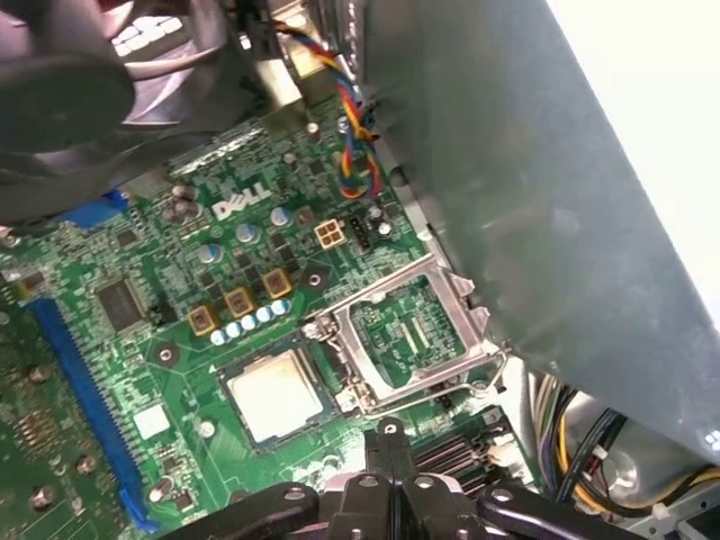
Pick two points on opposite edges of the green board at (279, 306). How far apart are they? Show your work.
Real span: about 15.8 cm
Edge pixels: (108, 403), (413, 232)
Span in pixels = sqrt((413 - 108)^2 + (403 - 232)^2) = 350 px
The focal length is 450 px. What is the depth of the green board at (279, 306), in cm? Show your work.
Depth = focal length * real span / span in pixels = 450 * 15.8 / 350 = 20.3 cm
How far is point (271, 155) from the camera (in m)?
0.20
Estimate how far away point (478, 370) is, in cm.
19.8
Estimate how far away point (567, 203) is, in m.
0.08
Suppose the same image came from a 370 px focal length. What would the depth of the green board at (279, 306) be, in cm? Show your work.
Depth = focal length * real span / span in pixels = 370 * 15.8 / 350 = 16.7 cm
